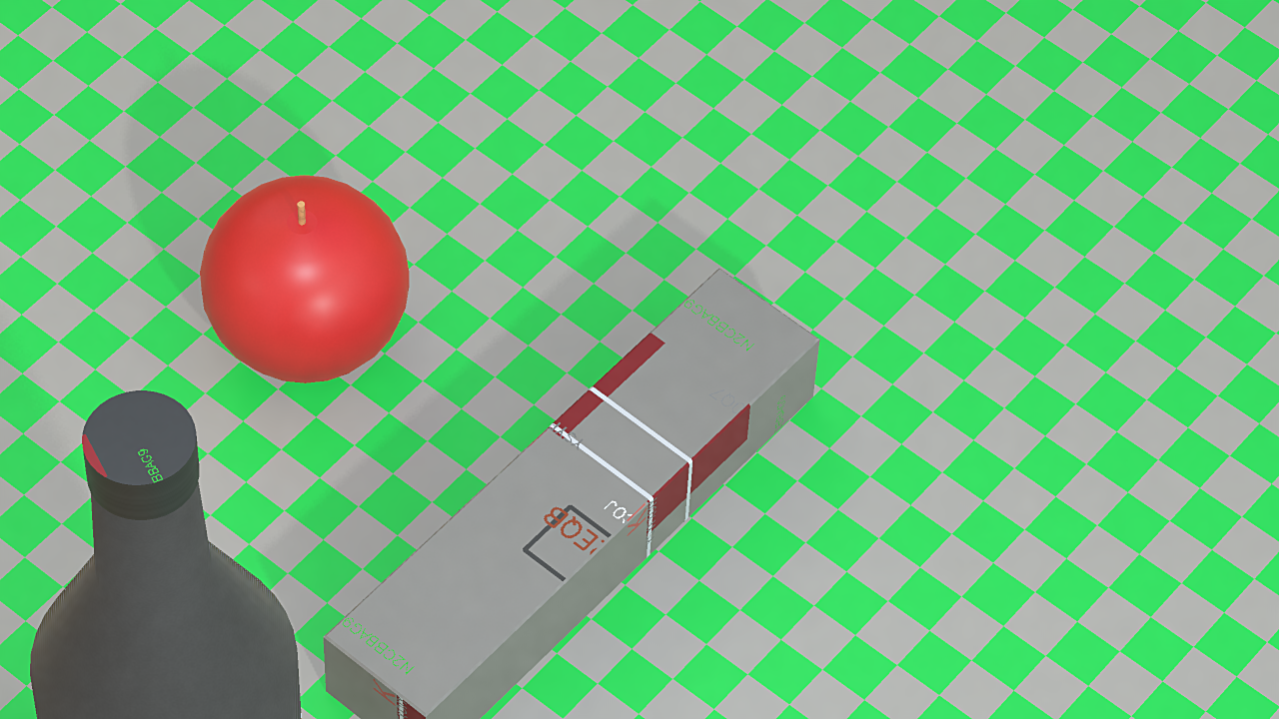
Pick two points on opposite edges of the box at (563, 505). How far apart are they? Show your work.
Physical size: about 5.6 cm
Edges: (517, 456), (628, 575)
Apparent size = sqrt((628 - 517)^2 + (575 - 456)^2) = 163 px
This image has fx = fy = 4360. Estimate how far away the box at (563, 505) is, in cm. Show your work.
Distance = focal length * physical size / apparent size = 4360 * 5.6 / 163 = 149.8 cm
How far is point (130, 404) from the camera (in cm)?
115.2
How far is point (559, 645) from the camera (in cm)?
146.4
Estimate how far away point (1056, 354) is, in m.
1.54
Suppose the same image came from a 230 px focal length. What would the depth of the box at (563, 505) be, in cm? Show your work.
Distance = focal length * physical size / apparent size = 230 * 5.6 / 163 = 7.9 cm
